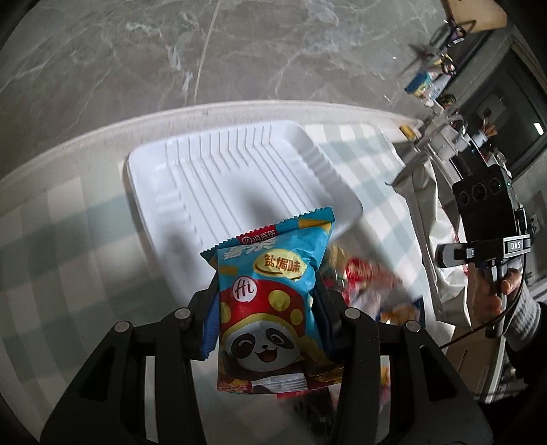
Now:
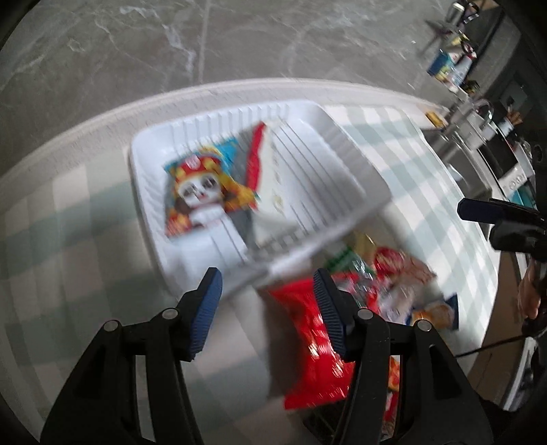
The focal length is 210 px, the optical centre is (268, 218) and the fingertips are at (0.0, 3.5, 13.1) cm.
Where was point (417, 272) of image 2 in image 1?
[384, 279]
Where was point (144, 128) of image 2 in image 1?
[139, 145]
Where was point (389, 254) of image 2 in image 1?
[359, 264]
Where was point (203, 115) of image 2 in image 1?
[194, 134]
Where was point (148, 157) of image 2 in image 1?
[143, 173]
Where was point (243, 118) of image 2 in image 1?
[230, 138]
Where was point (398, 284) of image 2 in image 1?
[367, 289]
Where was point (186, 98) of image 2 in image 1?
[180, 116]
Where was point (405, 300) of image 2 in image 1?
[374, 303]
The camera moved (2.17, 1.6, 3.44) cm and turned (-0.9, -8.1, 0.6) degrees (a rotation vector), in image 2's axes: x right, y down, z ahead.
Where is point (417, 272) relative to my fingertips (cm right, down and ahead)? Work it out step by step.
Same point in image 1: (384, 279)
Lens distortion: too large to triangulate
Estimated depth ~ 22.5 cm
Right of the camera ~ 20.2 cm
Down from the camera ~ 7.5 cm
From the fingertips = (right, down, depth) - fingertips = (20.2, 7.5, 22.5) - (0.0, 3.5, 13.1) = (20.2, 4.0, 9.4) cm
If I closed now, would that point be between the fingertips? no
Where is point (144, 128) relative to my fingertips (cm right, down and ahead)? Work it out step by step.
Same point in image 1: (139, 145)
Lens distortion: large, but it mostly cancels out here
With the camera's turn undone = (139, 145) rotated by (0.9, 8.1, -0.6) degrees = (176, 148)
Disparity in x = 176 - 144 = 32 px
Pixels from centre = 176 - 268 = -92 px
Depth = (focal length * move right - pixels from centre * move ahead) / disparity = (210 * 2.17 - (-92) * 3.44) / 32 = (455.7 - (-316.48)) / 32 = 772.18 / 32 = 24.1 cm
Right of the camera ~ -17.8 cm
Down from the camera ~ -12.7 cm
From the fingertips = (right, down, depth) - fingertips = (-17.8, -12.7, 24.1) - (0.0, 3.5, 13.1) = (-17.8, -16.2, 11.0) cm
If I closed now, would that point be between the fingertips? no
